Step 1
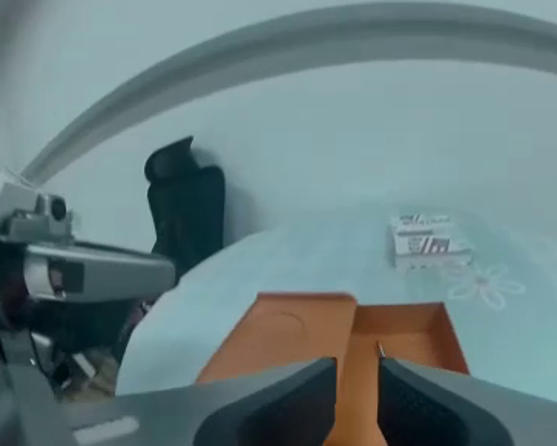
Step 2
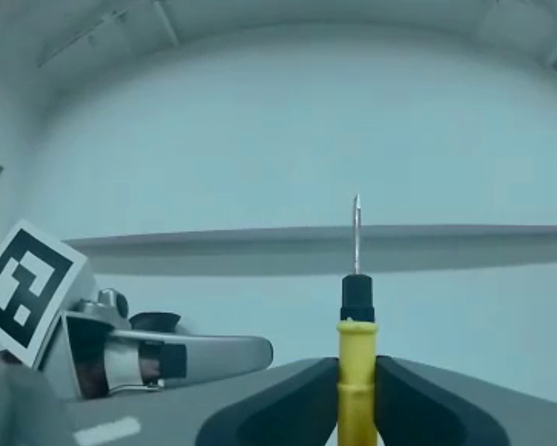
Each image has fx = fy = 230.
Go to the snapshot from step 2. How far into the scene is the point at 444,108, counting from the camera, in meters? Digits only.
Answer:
0.950
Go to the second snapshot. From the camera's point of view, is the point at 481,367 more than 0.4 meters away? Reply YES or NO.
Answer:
YES
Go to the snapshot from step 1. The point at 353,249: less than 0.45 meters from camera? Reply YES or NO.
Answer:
NO
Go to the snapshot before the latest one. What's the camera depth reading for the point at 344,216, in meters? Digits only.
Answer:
0.831
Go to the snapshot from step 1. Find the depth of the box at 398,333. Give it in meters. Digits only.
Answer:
0.258
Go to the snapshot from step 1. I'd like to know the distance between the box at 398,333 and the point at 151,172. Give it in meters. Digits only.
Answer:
1.229
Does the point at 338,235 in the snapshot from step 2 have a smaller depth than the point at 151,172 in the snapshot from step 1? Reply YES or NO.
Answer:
YES
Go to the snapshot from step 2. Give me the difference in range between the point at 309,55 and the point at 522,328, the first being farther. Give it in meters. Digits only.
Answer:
0.704
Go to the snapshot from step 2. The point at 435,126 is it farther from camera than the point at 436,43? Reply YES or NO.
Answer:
NO
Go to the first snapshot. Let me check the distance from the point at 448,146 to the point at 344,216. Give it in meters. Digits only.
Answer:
0.509
